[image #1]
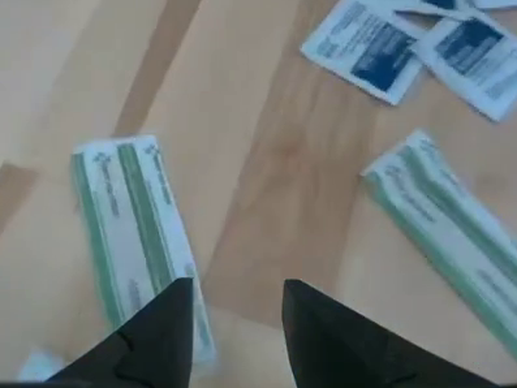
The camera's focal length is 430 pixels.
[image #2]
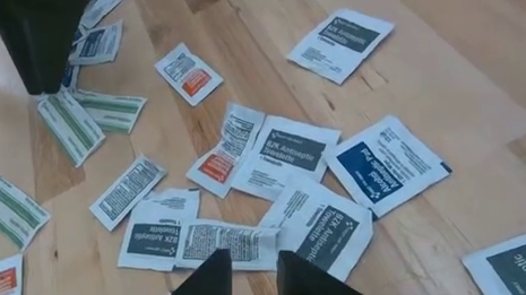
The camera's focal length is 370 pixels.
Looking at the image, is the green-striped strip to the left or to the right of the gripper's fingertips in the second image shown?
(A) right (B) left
B
